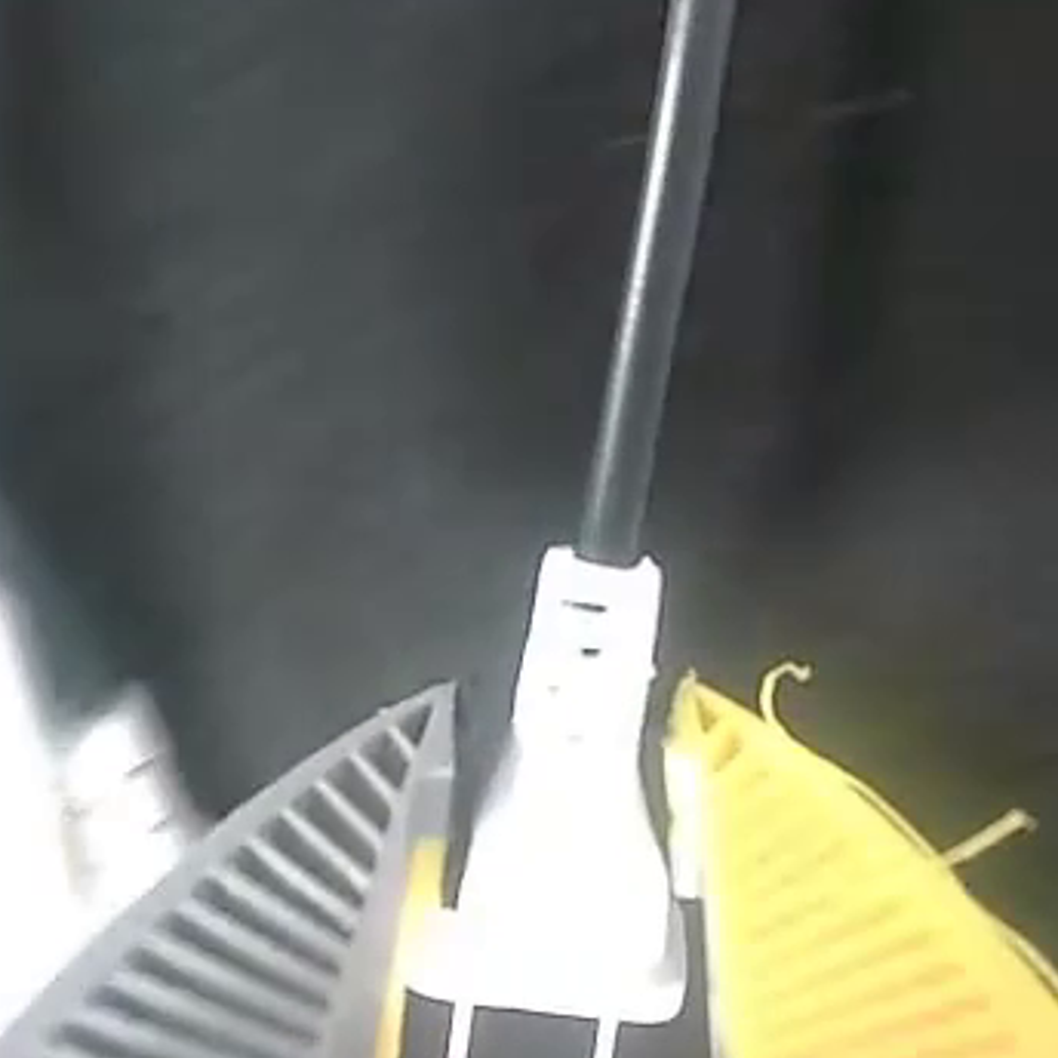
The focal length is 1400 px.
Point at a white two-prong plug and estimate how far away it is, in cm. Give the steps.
Pixel: (564, 927)
Edges: (542, 1013), (590, 564)
Apparent size = √((590 - 542)² + (1013 - 564)²) = 452 px
Physical size ≈ 3.9 cm
Depth = focal length × physical size / apparent size = 1400 × 3.9 / 452 = 12.1 cm
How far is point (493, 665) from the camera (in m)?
0.146
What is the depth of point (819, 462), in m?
0.138
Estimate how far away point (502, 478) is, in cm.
13.9
